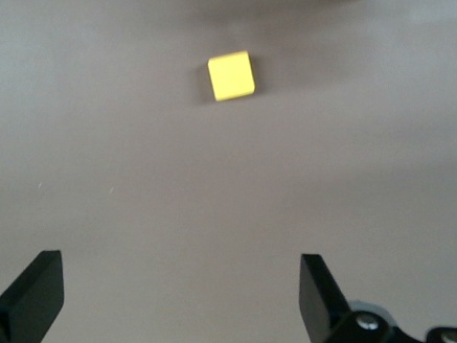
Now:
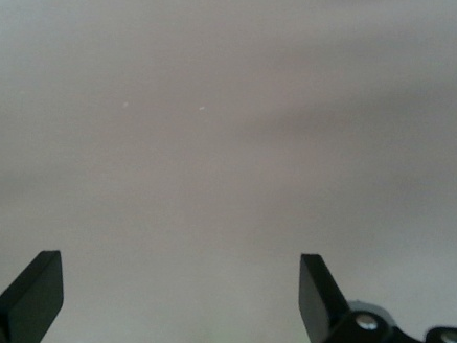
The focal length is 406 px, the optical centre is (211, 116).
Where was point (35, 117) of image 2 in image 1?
out of view
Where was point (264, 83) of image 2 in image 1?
[169, 169]
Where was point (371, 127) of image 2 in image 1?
[277, 214]
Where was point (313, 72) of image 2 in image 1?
[216, 160]
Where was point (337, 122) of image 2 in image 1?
[242, 209]
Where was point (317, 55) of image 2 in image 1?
[219, 145]
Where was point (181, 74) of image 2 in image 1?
[92, 159]
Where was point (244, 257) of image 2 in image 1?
out of view
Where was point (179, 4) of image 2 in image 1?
[91, 96]
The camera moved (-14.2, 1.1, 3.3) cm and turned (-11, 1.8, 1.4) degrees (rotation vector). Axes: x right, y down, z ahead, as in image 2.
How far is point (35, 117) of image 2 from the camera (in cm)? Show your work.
In image 1: out of view, so can't triangulate
Depth by eye ≈ 52.4 cm
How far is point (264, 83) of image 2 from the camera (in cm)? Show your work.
In image 1: (169, 169)
Lens distortion: small
With the camera's turn undone = (169, 169) rotated by (11, -1.8, -1.4) degrees = (157, 92)
Shift in x = 157 − 264 = -107 px
Pixels from centre = 157 − 211 = -54 px
Depth = (focal length × move right − pixels from centre × move ahead) ÷ shift = (406 × (-14.2) − (-54) × 3.3) ÷ (-107) = (-5765.2 − (-178.2)) ÷ (-107) = -5587 ÷ (-107) = 52.2 cm
